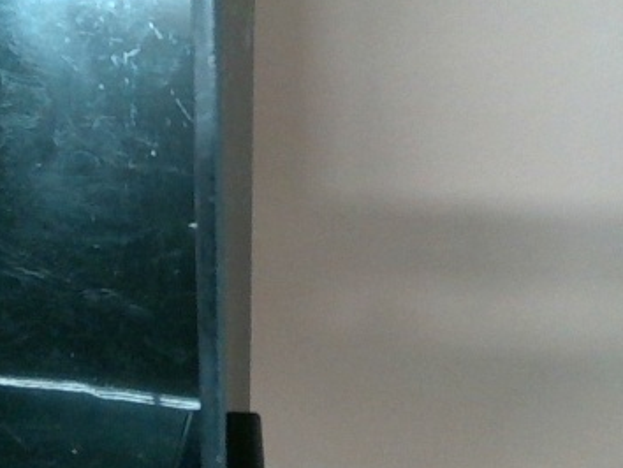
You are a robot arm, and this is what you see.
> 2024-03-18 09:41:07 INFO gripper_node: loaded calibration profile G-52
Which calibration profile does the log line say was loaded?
The log line says profile G-52 was loaded.
> distance camera the wall seen at (x=412, y=99)
28.8cm
> Give the depth of pixel (x=622, y=143) relative to the camera.
29.0cm
> Depth-wise, pixel (x=46, y=277) or pixel (x=548, y=157): which comes first?
Pixel (x=46, y=277)
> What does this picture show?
It shows a dark, scuffed, shiny panel with a raised edge on the left, next to a plain pale surface on the right.
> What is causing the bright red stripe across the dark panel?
The stripe is whitish, not red.
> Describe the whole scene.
A glossy dark teal panel covered in scratches and specks fills the left side, bordered by a straight upright edge with a small black piece at its bottom. The rest of the view is a plain beige-grey surface with soft, blurry shadow bands across it.
